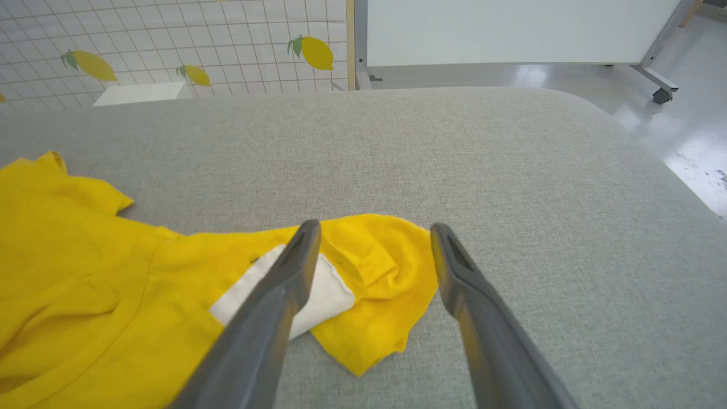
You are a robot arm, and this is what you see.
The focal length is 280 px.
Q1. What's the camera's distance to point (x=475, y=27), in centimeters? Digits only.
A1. 93.2

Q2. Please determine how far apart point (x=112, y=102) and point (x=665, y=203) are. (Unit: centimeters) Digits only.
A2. 109.4

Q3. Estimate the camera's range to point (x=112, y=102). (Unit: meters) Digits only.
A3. 0.729

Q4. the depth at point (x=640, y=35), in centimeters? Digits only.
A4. 99.3

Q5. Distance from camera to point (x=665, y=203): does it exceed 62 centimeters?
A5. No.

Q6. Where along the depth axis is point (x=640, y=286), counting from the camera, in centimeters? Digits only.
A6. 19.9

